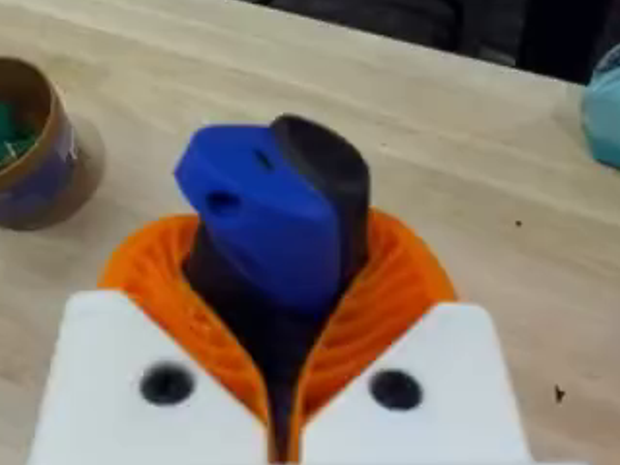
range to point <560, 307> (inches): 23.4
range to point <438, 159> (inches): 26.7
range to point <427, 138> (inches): 27.2
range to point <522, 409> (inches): 21.8
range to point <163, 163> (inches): 27.6
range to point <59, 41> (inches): 31.7
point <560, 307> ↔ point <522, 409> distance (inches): 3.7
